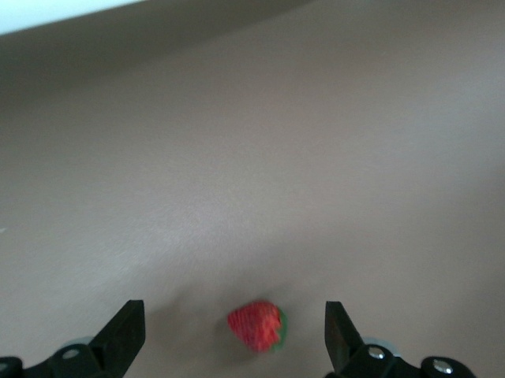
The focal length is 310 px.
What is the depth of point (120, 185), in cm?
22.0
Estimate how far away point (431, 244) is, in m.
0.25
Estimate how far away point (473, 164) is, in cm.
28.4
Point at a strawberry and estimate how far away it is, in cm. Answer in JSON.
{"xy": [258, 323], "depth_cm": 20.3}
